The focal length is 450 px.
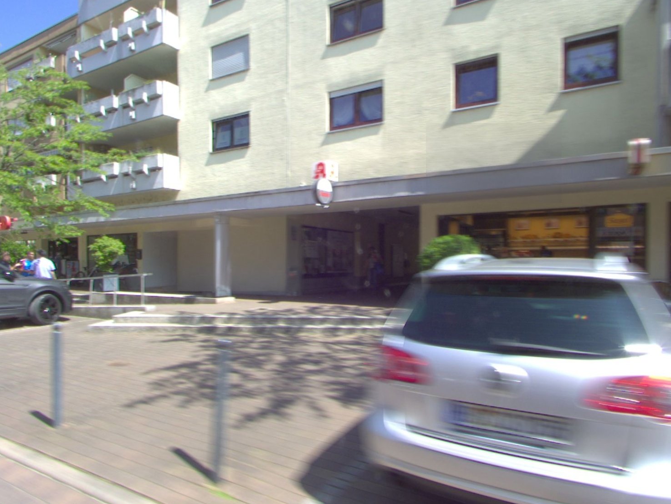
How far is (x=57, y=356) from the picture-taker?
676cm

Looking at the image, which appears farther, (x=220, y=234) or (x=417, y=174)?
(x=220, y=234)

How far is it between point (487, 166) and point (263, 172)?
8.45m

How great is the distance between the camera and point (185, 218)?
16169 mm

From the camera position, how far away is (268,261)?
53.7ft

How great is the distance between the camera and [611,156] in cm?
1061

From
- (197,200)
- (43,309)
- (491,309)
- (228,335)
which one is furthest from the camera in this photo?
(197,200)

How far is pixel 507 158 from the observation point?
9.58m

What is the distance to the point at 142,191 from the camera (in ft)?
58.9

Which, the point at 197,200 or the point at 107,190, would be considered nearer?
the point at 197,200

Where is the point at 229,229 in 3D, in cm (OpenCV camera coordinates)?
(-397, -79, 1655)

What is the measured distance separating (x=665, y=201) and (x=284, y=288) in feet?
34.6

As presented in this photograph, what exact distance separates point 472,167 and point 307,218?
7.02 meters

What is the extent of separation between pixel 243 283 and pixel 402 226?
10.2 meters

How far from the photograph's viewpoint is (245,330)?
8939mm

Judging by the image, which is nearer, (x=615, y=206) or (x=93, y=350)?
(x=93, y=350)

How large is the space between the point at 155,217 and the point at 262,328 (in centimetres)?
863

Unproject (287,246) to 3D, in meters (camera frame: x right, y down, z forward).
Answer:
(-1.64, -0.17, 15.20)

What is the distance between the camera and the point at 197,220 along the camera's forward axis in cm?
1703

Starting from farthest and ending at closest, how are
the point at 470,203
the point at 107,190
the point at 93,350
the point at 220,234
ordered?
the point at 107,190 > the point at 220,234 > the point at 470,203 > the point at 93,350

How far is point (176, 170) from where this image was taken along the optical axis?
17.7 metres

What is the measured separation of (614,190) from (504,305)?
9663 millimetres

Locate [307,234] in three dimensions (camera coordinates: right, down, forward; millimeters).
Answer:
(-1086, -626, 17049)
